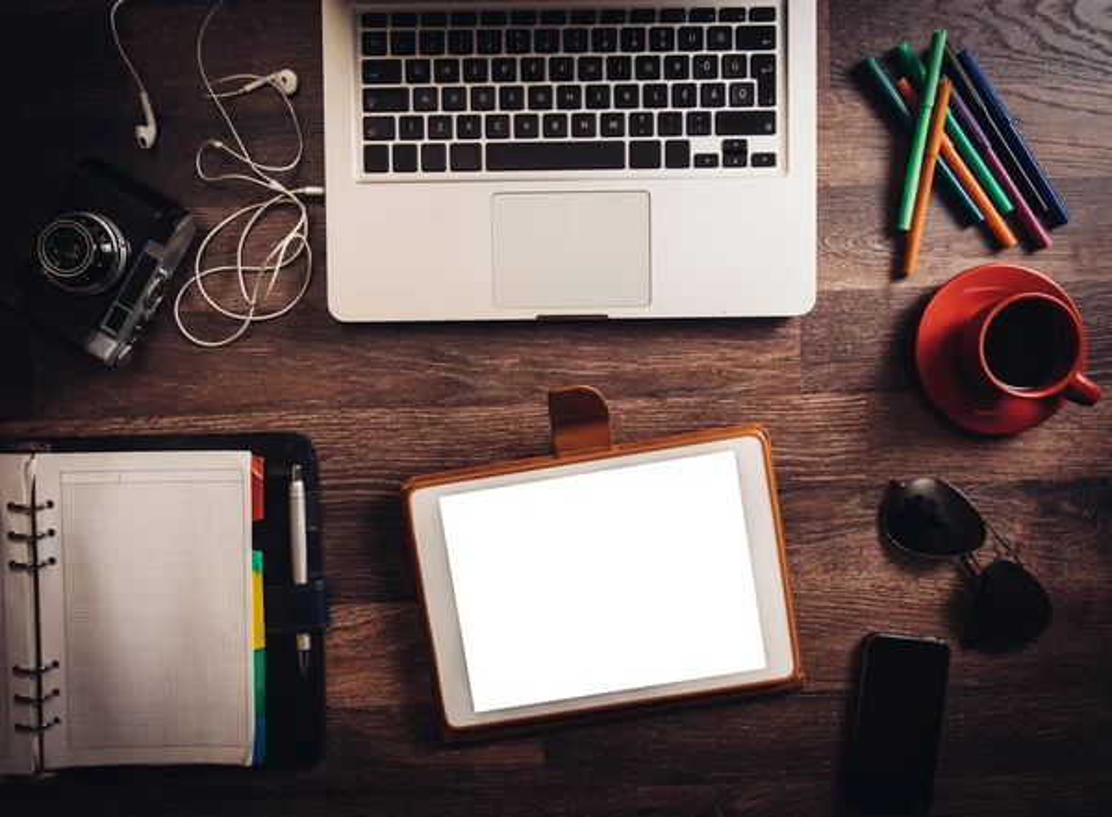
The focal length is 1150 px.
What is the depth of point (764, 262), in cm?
75.4
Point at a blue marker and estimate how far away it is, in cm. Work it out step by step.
Position in the image: (1014, 139)
Endpoints: (962, 52), (1064, 223)
Span in pixels = √((1064 − 962)² + (223 − 52)²) = 199 px
Actual span ≈ 13.3 cm
Depth = focal length × actual span / span in pixels = 1150 × 13.3 / 199 = 76.9 cm
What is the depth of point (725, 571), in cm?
76.0
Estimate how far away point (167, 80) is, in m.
0.78
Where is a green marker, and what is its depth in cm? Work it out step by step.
Position in the image: (922, 130)
Endpoints: (903, 230), (940, 28)
Span in pixels = √((940 − 903)² + (230 − 28)²) = 205 px
Actual span ≈ 13.6 cm
Depth = focal length × actual span / span in pixels = 1150 × 13.6 / 205 = 76.3 cm
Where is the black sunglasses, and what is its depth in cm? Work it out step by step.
Position in the image: (959, 540)
Endpoints: (896, 480), (1036, 636)
Span in pixels = √((1036 − 896)² + (636 − 480)²) = 210 px
Actual span ≈ 14.1 cm
Depth = focal length × actual span / span in pixels = 1150 × 14.1 / 210 = 77.2 cm
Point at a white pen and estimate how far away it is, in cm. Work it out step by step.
Position in the image: (299, 556)
Endpoints: (295, 465), (304, 677)
Span in pixels = √((304 − 295)² + (677 − 465)²) = 212 px
Actual span ≈ 14.0 cm
Depth = focal length × actual span / span in pixels = 1150 × 14.0 / 212 = 75.9 cm
